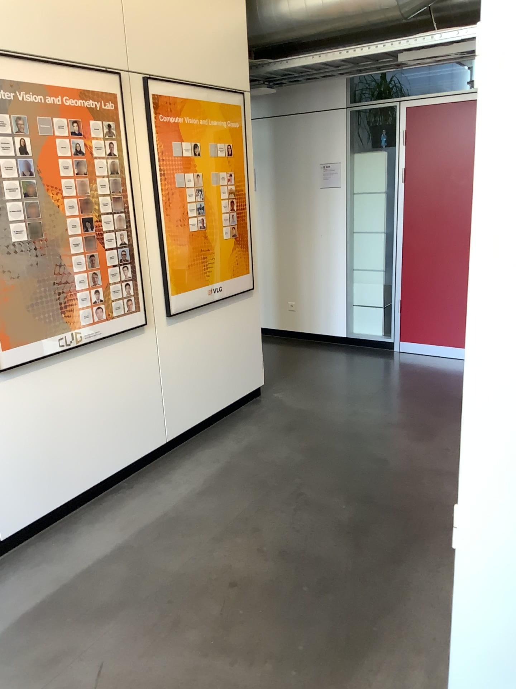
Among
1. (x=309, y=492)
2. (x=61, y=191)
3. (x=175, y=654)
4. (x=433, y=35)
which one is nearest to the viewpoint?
(x=175, y=654)

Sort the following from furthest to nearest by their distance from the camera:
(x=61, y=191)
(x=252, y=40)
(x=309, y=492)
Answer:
(x=252, y=40) > (x=309, y=492) > (x=61, y=191)

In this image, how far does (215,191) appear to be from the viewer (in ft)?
11.9

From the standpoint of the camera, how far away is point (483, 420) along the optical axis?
0.95m

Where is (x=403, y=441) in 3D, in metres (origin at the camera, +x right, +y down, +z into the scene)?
(0.90, 0.64, 3.53)

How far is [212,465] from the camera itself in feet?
10.9

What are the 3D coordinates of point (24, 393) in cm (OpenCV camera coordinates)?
(-106, 25, 260)

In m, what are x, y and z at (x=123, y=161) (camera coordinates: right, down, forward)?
(-0.69, -0.91, 2.97)

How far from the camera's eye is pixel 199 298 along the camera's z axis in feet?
11.9

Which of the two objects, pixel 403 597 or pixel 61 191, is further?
pixel 61 191

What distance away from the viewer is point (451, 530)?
41.8 inches

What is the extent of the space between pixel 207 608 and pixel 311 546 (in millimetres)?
569

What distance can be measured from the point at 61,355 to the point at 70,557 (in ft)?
3.02

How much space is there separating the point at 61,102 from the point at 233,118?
137 centimetres

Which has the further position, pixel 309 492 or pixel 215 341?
pixel 215 341

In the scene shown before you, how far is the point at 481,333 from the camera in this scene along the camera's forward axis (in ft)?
3.03

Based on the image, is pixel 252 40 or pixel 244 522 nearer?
pixel 244 522

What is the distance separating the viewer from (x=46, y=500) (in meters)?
2.78

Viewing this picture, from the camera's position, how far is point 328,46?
174 inches

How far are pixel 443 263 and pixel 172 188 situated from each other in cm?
253

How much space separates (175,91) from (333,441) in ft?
7.44

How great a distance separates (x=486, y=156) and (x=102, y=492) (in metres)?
2.73

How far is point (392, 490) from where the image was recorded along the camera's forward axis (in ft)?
9.78
